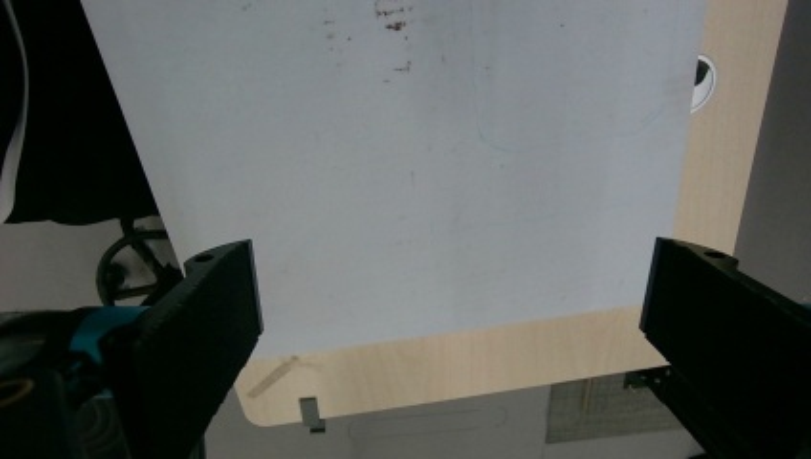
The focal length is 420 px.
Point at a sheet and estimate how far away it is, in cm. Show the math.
Pixel: (431, 173)
Edge pixels: (150, 178), (679, 178)
Size in the image = 679 − 150 = 529 px
Physical size ≈ 50.7 cm
Distance from the camera = focal length × physical size / size in the image = 420 × 50.7 / 529 = 40.3 cm
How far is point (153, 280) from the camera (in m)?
1.048
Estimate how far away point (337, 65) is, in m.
0.348
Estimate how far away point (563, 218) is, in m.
0.421
